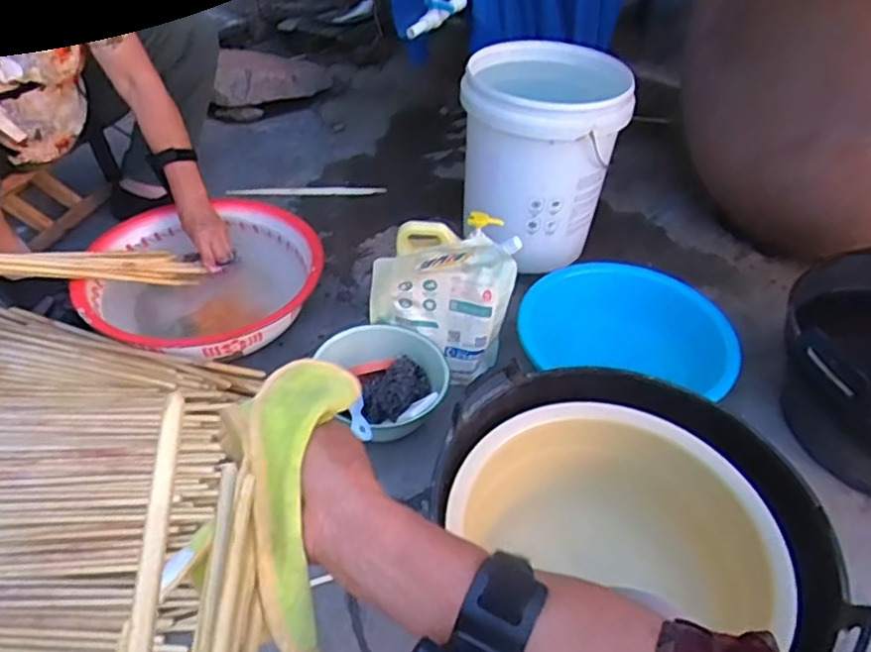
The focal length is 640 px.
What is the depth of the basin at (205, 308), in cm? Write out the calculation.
Edges: (68, 283), (318, 281)
True span ≈ 42.9 cm
Span in pixels = √((318 − 68)² + (283 − 281)²) = 250 px
Depth = focal length × true span ÷ span in pixels = 640 × 42.9 ÷ 250 = 109.8 cm
